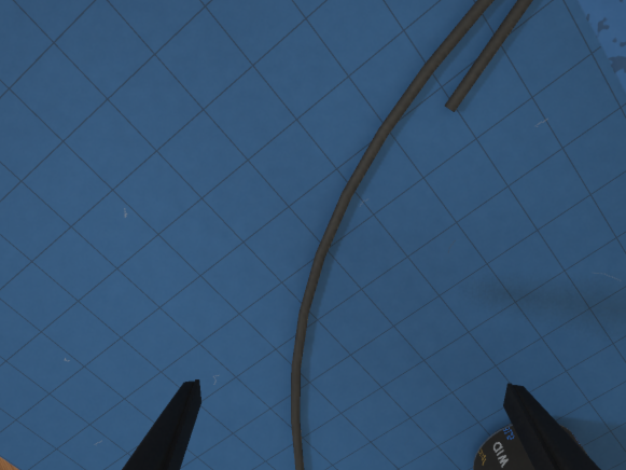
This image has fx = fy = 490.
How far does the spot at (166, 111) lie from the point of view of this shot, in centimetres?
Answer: About 17.9cm from the camera.
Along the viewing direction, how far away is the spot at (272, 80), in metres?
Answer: Maybe 0.175m.
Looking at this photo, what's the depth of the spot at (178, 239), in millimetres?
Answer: I'd say 198mm.
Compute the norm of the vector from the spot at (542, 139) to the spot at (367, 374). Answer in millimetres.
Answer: Roughly 124mm in a straight line.
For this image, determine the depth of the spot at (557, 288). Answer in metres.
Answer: The camera is 0.210m from the spot at (557, 288).
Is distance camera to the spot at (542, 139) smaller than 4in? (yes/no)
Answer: no
